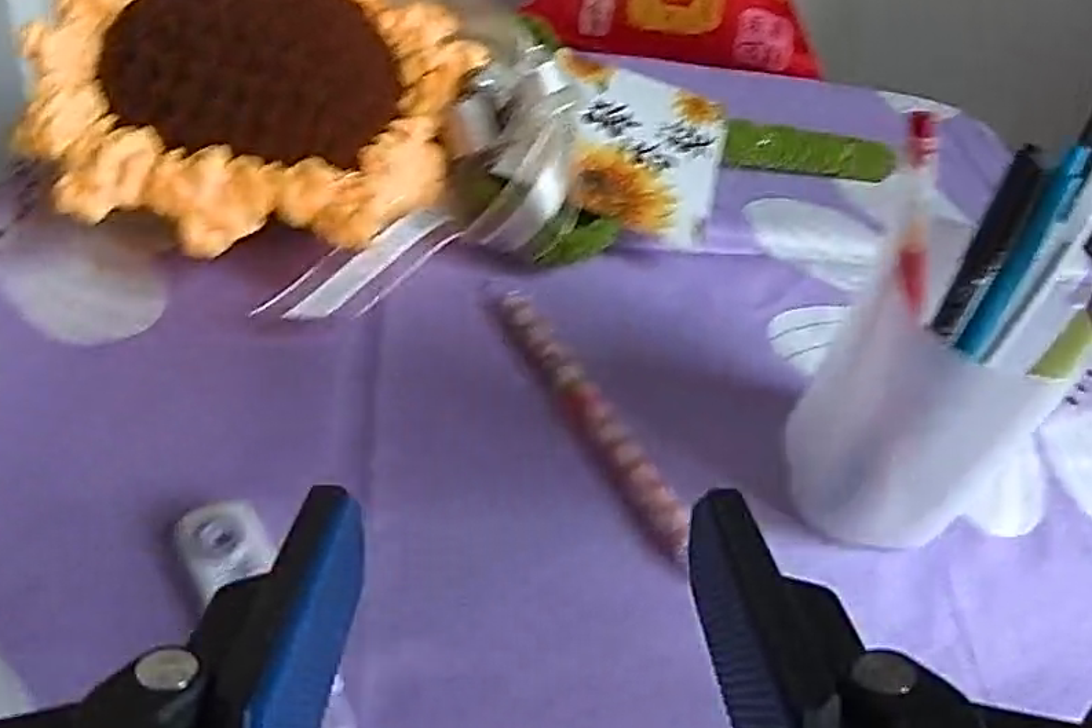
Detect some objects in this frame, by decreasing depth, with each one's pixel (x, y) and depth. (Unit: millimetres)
sunflower card: [649, 153]; 369 mm
patterned pencil: [621, 458]; 276 mm
black pen: [992, 241]; 244 mm
white pen holder: [895, 428]; 232 mm

